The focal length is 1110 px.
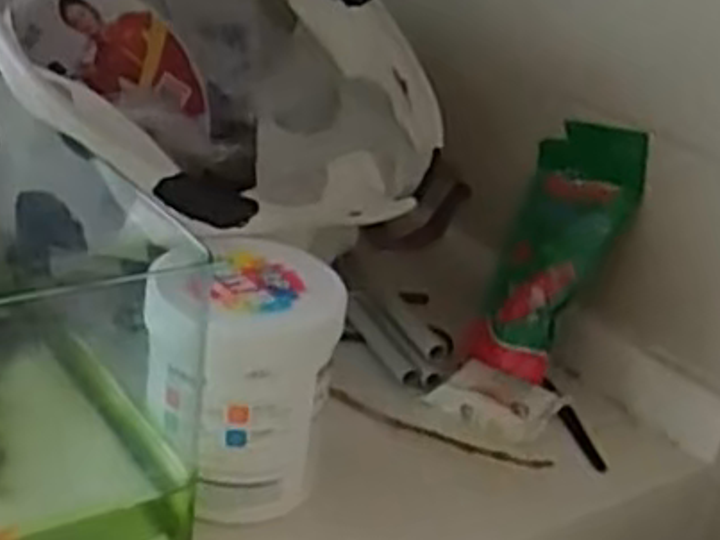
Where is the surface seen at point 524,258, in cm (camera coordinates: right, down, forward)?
(12.7, -0.9, 88.6)

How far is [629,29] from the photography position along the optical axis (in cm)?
131.1

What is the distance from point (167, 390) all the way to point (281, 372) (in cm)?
7.0

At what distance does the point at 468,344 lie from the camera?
896 mm

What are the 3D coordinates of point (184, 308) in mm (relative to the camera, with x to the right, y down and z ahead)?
(-101, 22, 636)

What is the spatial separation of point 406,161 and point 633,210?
0.590 ft

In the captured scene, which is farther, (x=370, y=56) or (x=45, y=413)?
(x=370, y=56)

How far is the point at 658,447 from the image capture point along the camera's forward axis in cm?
84.0

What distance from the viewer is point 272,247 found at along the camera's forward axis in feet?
2.344

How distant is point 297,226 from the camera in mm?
757

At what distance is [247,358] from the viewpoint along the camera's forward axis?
0.627m

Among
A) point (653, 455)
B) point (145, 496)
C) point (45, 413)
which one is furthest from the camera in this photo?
point (653, 455)

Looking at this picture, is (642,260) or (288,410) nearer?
(288,410)

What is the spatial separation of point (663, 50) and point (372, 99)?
0.585m

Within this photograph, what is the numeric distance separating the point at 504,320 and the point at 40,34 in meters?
0.461

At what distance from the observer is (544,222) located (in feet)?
2.937

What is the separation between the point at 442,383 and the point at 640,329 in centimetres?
16.3

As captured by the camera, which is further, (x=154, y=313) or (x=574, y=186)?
(x=574, y=186)

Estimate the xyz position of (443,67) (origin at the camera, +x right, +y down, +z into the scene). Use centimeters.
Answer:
(10.2, -25.0, 138.4)

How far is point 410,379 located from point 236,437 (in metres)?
0.227

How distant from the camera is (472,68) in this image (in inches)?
54.76

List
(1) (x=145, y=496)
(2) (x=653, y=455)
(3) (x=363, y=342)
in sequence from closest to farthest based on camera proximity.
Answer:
(1) (x=145, y=496) < (2) (x=653, y=455) < (3) (x=363, y=342)

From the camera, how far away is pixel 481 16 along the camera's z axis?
4.380ft
